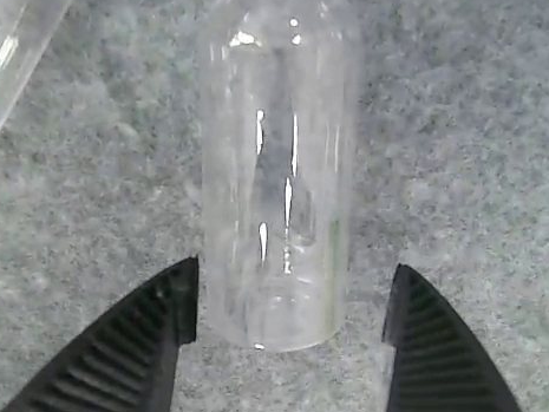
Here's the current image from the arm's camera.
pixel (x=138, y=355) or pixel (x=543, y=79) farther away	pixel (x=543, y=79)
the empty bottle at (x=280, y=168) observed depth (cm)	17.1
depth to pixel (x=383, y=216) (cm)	18.0
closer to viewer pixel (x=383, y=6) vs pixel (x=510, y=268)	pixel (x=383, y=6)
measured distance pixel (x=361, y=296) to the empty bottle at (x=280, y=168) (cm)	5.7
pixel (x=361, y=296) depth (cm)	19.1
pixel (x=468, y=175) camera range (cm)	17.6
